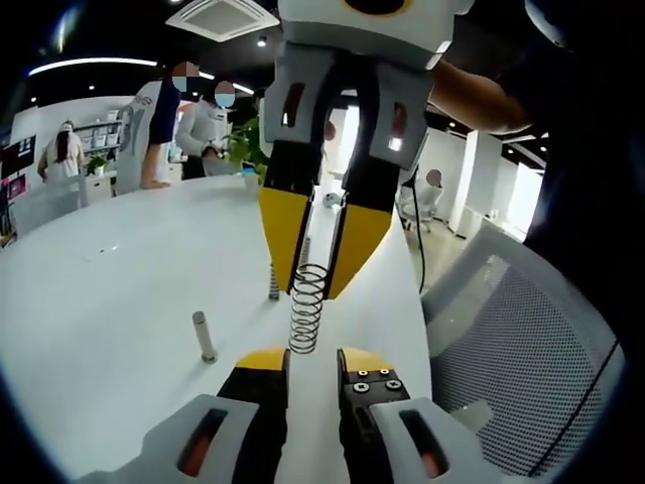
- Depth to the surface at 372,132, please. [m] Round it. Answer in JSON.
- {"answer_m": 0.08}
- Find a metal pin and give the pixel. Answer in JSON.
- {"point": [204, 336]}
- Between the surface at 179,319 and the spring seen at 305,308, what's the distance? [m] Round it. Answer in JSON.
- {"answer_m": 0.19}
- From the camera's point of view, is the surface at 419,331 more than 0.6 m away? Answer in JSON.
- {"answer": false}
